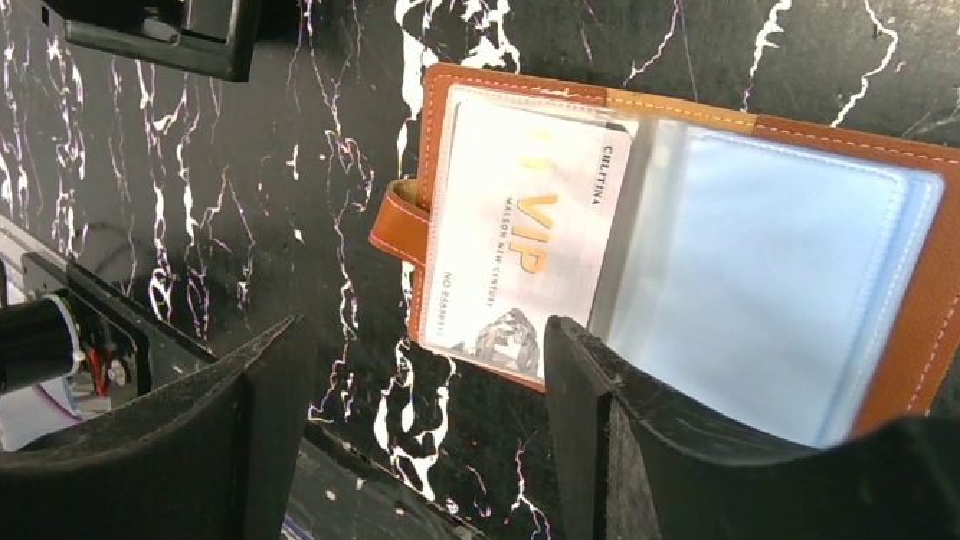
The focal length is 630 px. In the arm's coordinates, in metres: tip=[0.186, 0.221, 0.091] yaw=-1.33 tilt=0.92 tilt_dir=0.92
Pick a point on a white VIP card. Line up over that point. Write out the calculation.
White VIP card: pixel (531, 176)
Spot straight below the gripper: (557, 278)
Gap right in the picture ~ -0.007 m
Gap up in the picture ~ 0.033 m
Picture right, in the arm's axes = (cos(yaw), sin(yaw)) = (cos(-1.33), sin(-1.33)) = (0.238, -0.971)
Picture up, in the arm's axes = (-sin(yaw), cos(yaw)) = (0.971, 0.238)
Move = gap right * picture right + gap up * picture up = -0.007 * (0.238, -0.971) + 0.033 * (0.971, 0.238) = (0.030, 0.015) m
Target = tip + move = (0.186, 0.221) + (0.030, 0.015) = (0.216, 0.236) m
Length of the move = sqrt(0.030**2 + 0.015**2) = 0.034 m
Lined up to begin with (within 0.02 m)? 0.034 >= 0.02, so no
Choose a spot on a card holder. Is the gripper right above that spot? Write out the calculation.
Card holder: pixel (790, 298)
Spot straight below the gripper: (557, 278)
Gap right in the picture ~ 0.066 m
Gap up in the picture ~ 0.004 m
Picture right, in the arm's axes = (cos(yaw), sin(yaw)) = (cos(-1.33), sin(-1.33)) = (0.238, -0.971)
Picture up, in the arm's axes = (-sin(yaw), cos(yaw)) = (0.971, 0.238)
Move = gap right * picture right + gap up * picture up = 0.066 * (0.238, -0.971) + 0.004 * (0.971, 0.238) = (0.020, -0.063) m
Target = tip + move = (0.186, 0.221) + (0.020, -0.063) = (0.206, 0.158) m
Length of the move = sqrt(0.020**2 + (-0.063)**2) = 0.066 m
Lined up (within 0.02 m)? 0.066 >= 0.02, so no
